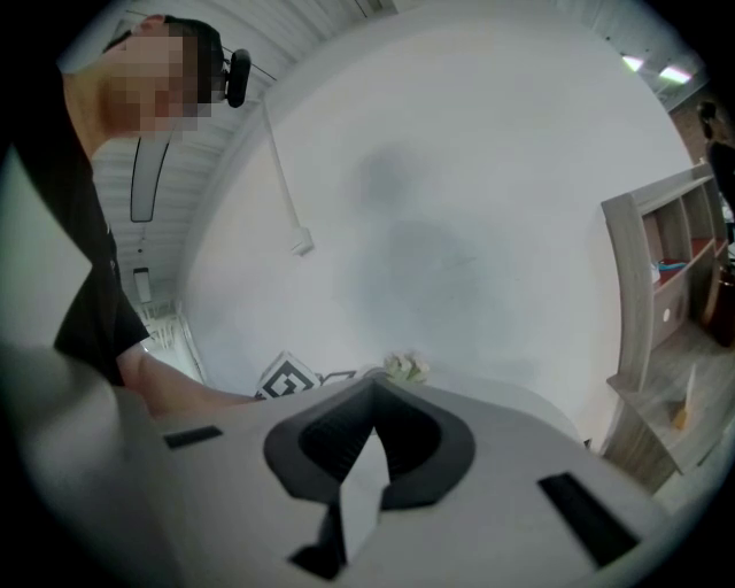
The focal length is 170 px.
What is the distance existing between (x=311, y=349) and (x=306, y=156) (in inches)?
34.52

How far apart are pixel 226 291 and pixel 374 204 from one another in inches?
49.19

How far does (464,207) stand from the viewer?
43.8 cm

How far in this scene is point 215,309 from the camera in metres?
1.27

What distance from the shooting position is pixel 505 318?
43.6 centimetres

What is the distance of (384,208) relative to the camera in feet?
1.75

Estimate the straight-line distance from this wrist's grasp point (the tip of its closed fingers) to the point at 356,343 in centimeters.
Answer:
57.5

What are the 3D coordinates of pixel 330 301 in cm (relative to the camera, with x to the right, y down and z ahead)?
(-15.8, 3.8, 67.8)

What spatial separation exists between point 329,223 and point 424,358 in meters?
0.60

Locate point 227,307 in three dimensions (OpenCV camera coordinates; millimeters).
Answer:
(-1094, 118, 1117)

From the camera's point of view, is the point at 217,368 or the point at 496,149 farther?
the point at 217,368

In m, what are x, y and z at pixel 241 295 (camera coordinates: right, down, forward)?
(-0.837, 0.025, 0.983)

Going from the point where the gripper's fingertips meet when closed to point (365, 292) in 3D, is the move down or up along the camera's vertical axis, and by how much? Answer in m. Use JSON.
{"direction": "up", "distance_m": 0.052}

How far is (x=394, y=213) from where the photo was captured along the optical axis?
1.713 ft

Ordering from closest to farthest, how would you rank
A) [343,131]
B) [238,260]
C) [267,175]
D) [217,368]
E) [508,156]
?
[508,156]
[343,131]
[267,175]
[238,260]
[217,368]

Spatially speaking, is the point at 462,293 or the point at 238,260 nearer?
the point at 462,293

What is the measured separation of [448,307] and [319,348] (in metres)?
0.57

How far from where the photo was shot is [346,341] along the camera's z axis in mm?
679

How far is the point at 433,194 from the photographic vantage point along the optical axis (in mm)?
465

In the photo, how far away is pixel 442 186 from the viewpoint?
450mm

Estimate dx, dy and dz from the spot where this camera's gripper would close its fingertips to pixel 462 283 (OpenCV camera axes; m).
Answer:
(0.279, -0.079, 0.370)

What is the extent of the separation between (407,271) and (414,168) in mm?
334

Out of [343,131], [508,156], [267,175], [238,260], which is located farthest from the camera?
[238,260]

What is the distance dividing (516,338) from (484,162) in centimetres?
53.6

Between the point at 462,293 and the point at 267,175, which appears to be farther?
the point at 267,175

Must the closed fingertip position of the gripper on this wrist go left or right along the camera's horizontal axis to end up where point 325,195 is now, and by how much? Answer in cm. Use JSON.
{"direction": "left", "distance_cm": 16.5}

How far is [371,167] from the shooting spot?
0.52 meters
